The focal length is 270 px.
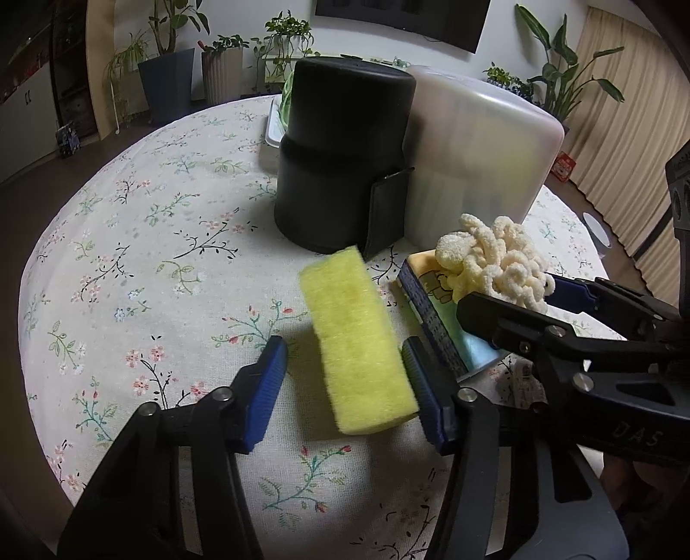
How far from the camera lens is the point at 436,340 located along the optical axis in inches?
5.13

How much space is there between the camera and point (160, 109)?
1231 millimetres

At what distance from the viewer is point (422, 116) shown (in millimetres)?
128

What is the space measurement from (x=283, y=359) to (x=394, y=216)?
109 mm

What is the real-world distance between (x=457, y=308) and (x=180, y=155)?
0.301 metres

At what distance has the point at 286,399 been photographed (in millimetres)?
113

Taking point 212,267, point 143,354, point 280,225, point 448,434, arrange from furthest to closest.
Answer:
1. point 280,225
2. point 212,267
3. point 143,354
4. point 448,434

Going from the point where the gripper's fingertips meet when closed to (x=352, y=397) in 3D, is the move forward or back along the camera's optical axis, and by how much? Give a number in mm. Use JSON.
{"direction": "back", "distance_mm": 47}

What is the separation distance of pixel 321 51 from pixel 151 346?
7.087 ft

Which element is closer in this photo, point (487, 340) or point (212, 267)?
point (487, 340)

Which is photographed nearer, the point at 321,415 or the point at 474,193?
the point at 321,415

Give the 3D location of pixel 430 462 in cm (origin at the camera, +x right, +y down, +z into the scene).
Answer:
(4.2, 9.0, 10.0)

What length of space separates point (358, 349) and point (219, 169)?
0.720 feet

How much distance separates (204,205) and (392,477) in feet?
0.719

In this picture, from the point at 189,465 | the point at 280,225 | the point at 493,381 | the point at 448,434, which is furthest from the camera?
the point at 280,225

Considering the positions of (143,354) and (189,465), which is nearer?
(189,465)

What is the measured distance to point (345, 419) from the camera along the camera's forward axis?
82mm

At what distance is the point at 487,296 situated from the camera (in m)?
0.100

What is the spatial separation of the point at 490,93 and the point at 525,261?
9.6 cm

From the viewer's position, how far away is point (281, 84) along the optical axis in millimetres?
1363

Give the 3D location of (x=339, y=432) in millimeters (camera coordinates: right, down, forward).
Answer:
(-2, 72, 107)

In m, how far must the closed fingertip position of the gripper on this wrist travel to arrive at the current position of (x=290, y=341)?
0.027

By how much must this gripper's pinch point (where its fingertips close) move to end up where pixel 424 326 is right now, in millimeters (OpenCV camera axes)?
(45, -7, 10)

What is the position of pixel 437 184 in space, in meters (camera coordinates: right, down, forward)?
(0.057, -0.055, 0.147)

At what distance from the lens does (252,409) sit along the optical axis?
71 mm

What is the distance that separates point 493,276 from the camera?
0.326 feet

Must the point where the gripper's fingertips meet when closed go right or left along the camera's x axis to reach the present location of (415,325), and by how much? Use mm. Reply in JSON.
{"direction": "right", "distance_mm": 42}
